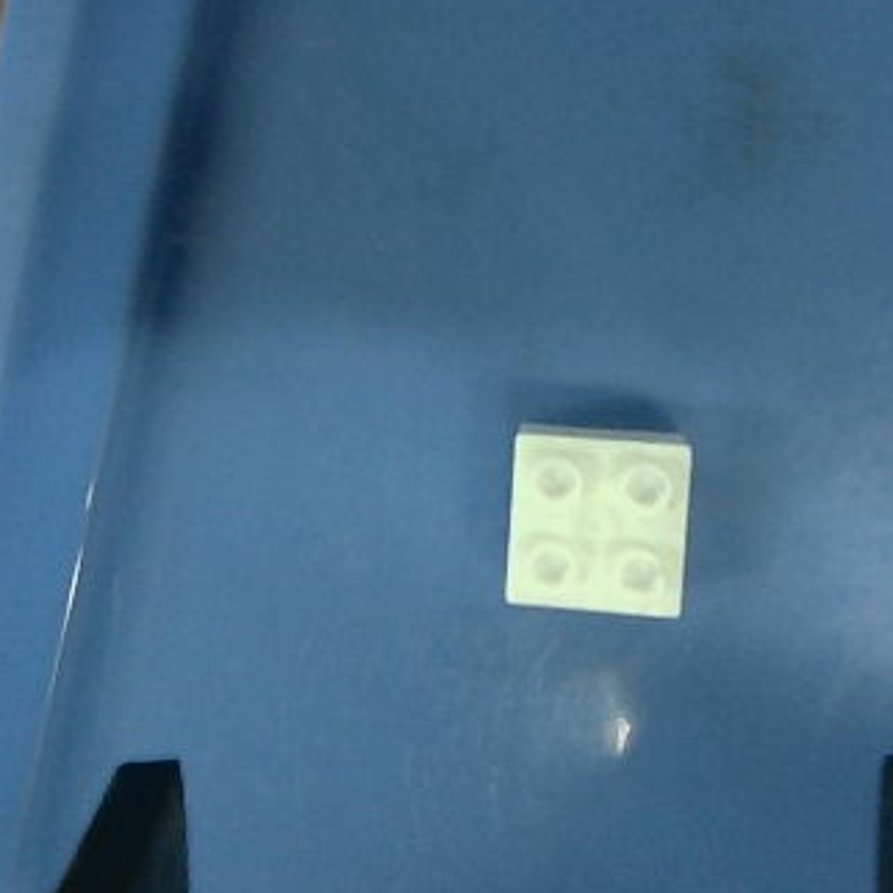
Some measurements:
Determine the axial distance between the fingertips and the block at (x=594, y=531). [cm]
The block at (x=594, y=531): 9.5 centimeters.
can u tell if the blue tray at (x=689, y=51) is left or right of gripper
The answer is right.
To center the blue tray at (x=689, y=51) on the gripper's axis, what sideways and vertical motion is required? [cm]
You'd move 3.8 centimeters right and 10.2 centimeters up.
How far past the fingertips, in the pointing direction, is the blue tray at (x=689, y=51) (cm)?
11.6 centimeters forward.
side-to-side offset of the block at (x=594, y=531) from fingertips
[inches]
Just about 0.7 inches right.
